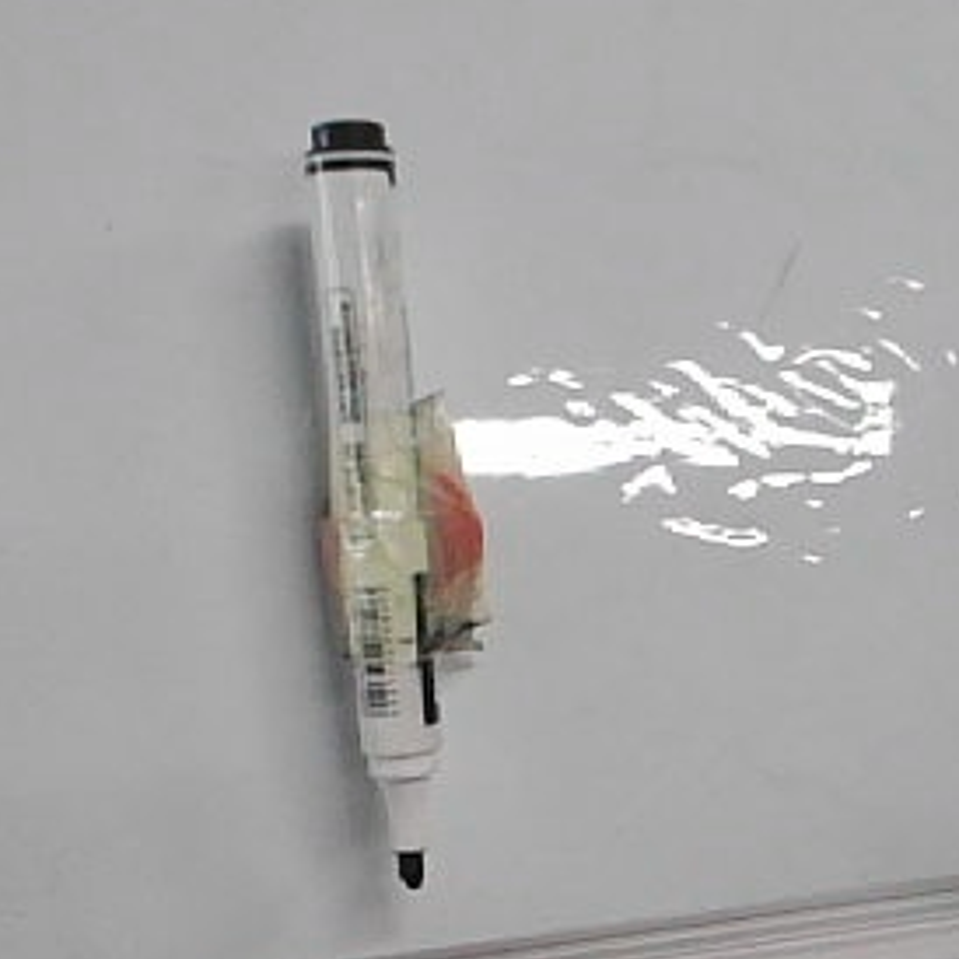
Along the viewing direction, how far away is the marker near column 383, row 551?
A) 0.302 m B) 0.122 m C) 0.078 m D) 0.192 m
A) 0.302 m
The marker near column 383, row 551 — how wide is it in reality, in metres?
0.015 m
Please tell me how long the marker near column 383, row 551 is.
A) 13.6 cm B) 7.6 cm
A) 13.6 cm
